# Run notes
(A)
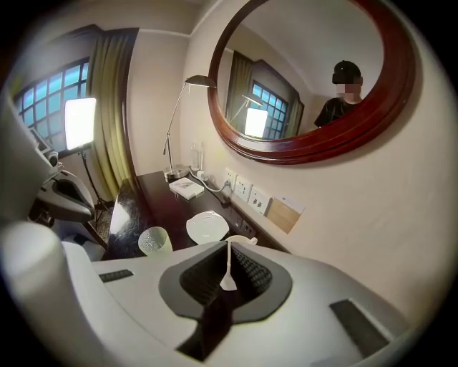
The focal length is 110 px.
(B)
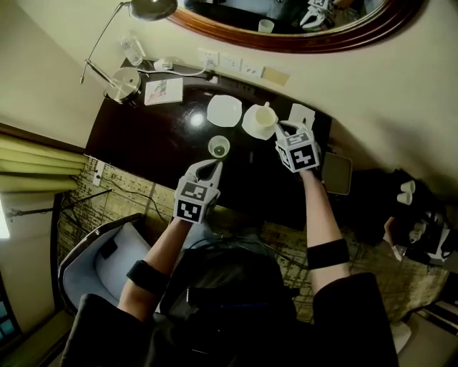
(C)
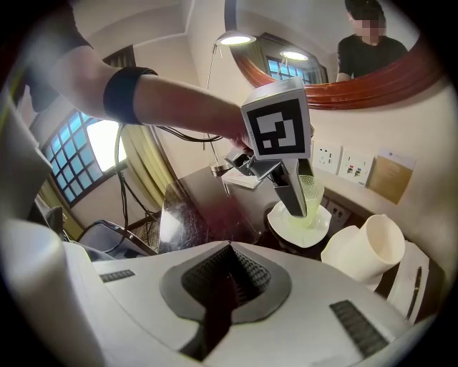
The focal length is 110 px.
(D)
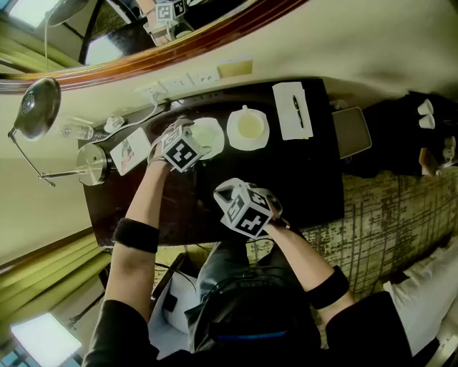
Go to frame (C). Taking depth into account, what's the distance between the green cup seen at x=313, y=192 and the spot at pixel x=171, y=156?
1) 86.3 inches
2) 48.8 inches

2

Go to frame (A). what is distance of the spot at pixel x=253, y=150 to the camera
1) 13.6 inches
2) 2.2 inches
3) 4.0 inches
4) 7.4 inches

1

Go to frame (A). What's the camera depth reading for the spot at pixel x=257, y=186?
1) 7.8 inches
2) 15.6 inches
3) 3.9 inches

2

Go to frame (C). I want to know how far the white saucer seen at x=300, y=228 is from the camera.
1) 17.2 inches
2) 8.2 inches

2

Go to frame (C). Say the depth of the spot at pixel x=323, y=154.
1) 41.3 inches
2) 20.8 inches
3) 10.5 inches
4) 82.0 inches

3

